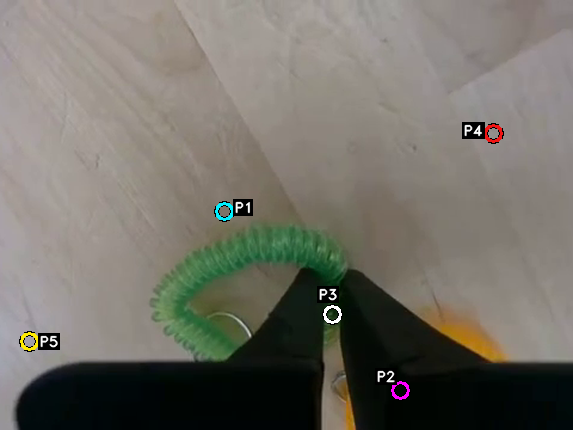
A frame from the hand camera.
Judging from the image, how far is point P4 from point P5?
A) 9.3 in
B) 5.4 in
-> B
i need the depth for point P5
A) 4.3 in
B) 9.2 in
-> A
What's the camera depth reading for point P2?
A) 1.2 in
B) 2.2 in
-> B
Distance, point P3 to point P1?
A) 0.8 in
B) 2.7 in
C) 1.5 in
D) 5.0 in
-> C
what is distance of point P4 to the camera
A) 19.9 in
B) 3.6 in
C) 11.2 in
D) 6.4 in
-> B
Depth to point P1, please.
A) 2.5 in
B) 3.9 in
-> B
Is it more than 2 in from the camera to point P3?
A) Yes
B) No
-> A
